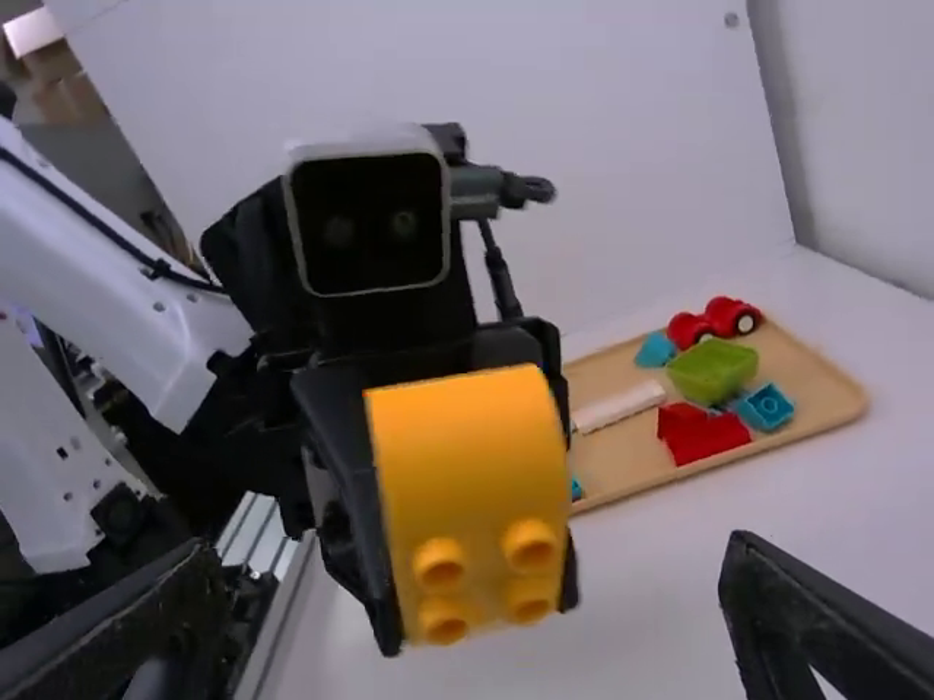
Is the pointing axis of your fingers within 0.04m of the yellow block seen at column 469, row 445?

Yes

